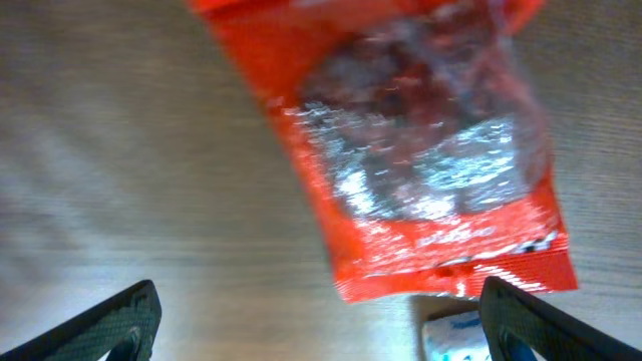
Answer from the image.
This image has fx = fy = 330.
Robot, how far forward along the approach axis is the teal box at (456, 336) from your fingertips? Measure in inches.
2.4
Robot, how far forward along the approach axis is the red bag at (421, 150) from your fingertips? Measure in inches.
1.2
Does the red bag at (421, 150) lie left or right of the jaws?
right
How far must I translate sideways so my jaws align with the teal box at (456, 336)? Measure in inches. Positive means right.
+3.2
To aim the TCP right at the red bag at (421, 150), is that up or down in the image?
up
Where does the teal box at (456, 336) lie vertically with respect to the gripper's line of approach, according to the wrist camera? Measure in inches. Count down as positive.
+3.7
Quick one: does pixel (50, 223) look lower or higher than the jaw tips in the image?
higher
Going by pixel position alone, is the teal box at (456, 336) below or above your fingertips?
below
